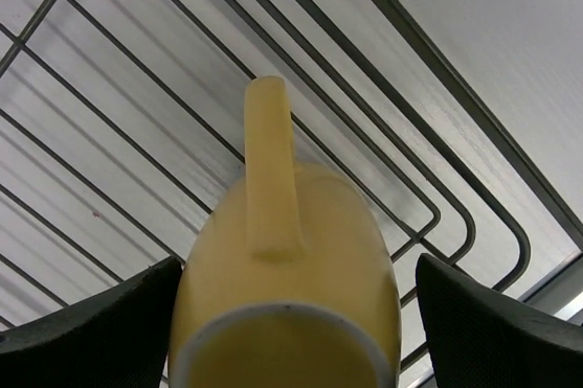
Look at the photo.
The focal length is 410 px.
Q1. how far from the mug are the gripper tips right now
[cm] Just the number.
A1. 5.5

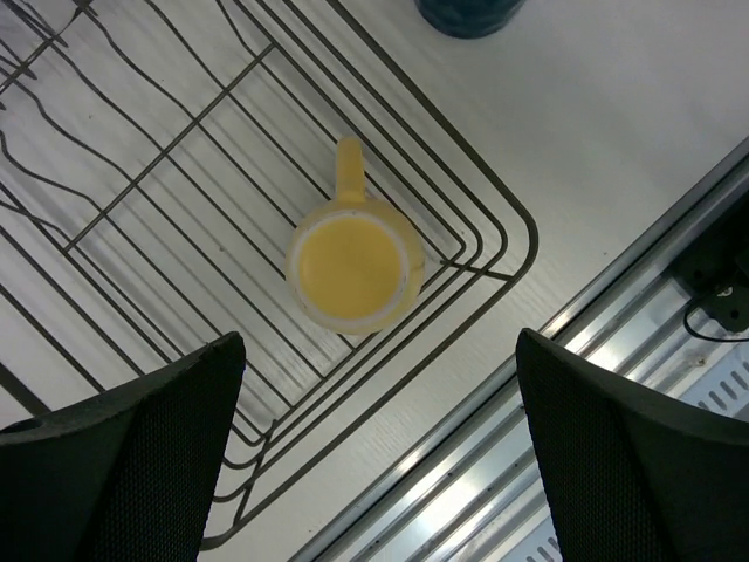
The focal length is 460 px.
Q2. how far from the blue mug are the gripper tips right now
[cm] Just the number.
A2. 25.1

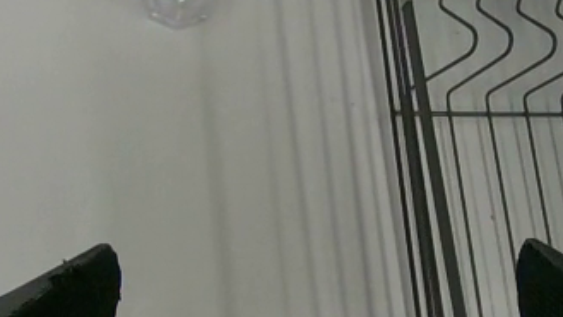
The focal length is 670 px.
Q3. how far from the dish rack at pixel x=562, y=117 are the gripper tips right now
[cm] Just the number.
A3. 38.9

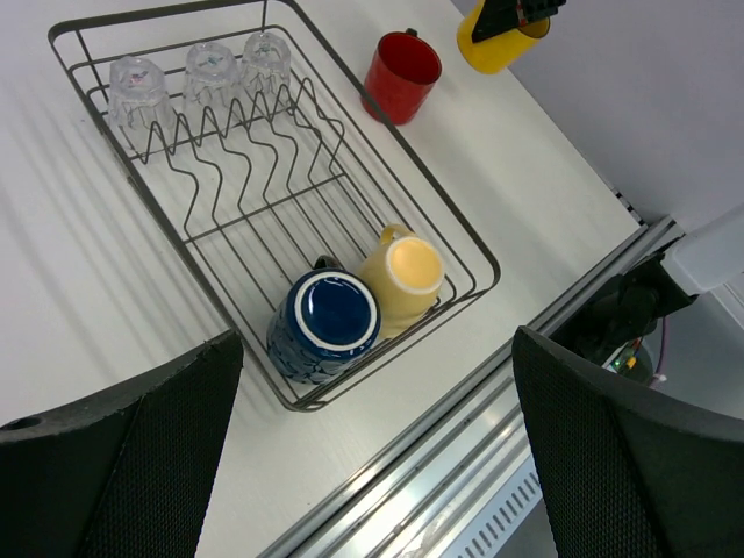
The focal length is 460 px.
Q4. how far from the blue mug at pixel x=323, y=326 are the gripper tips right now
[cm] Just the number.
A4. 22.1

